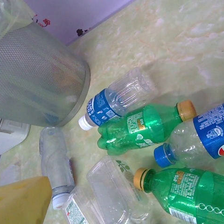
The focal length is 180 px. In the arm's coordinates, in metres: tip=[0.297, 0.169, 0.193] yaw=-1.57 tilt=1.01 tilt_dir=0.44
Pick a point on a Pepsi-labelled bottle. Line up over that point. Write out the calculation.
Pepsi-labelled bottle: at (220, 130)
Going straight down, the gripper lands at: (209, 188)
Offset right in the image ≈ 0.022 m
Offset up in the image ≈ 0.057 m
Image right, in the arm's axes = (cos(yaw), sin(yaw)) = (cos(-1.57), sin(-1.57)) = (0.001, -1.000)
Image up, in the arm's axes = (-sin(yaw), cos(yaw)) = (1.000, 0.001)
Move = offset right × image right + offset up × image up = 0.022 × (0.001, -1.000) + 0.057 × (1.000, 0.001) = (0.057, -0.022) m
Target = tip + move = (0.297, 0.169) + (0.057, -0.022) = (0.354, 0.147) m
Length of the move = √(0.057² + (-0.022)²) = 0.061 m
Lined up to begin with (within 0.02 m)? 0.061 ≥ 0.02, so no
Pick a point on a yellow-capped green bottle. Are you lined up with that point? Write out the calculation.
Yellow-capped green bottle: at (197, 193)
Going straight down, the gripper lands at: (209, 188)
Offset right in the image ≈ -0.012 m
Offset up in the image ≈ -0.004 m
Image right, in the arm's axes = (cos(yaw), sin(yaw)) = (cos(-1.57), sin(-1.57)) = (0.001, -1.000)
Image up, in the arm's axes = (-sin(yaw), cos(yaw)) = (1.000, 0.001)
Move = offset right × image right + offset up × image up = -0.012 × (0.001, -1.000) + (-0.004) × (1.000, 0.001) = (-0.004, 0.012) m
Target = tip + move = (0.297, 0.169) + (-0.004, 0.012) = (0.293, 0.181) m
Length of the move = √((-0.004)² + 0.012²) = 0.013 m
Lined up (within 0.02 m)? 0.013 < 0.02, so yes
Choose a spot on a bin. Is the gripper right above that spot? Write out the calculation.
Bin: at (33, 79)
Going straight down, the gripper lands at: (209, 188)
Offset right in the image ≈ -0.271 m
Offset up in the image ≈ 0.202 m
Image right, in the arm's axes = (cos(yaw), sin(yaw)) = (cos(-1.57), sin(-1.57)) = (0.001, -1.000)
Image up, in the arm's axes = (-sin(yaw), cos(yaw)) = (1.000, 0.001)
Move = offset right × image right + offset up × image up = -0.271 × (0.001, -1.000) + 0.202 × (1.000, 0.001) = (0.202, 0.271) m
Target = tip + move = (0.297, 0.169) + (0.202, 0.271) = (0.499, 0.440) m
Length of the move = √(0.202² + 0.271²) = 0.338 m
Lined up (within 0.02 m)? 0.338 ≥ 0.02, so no
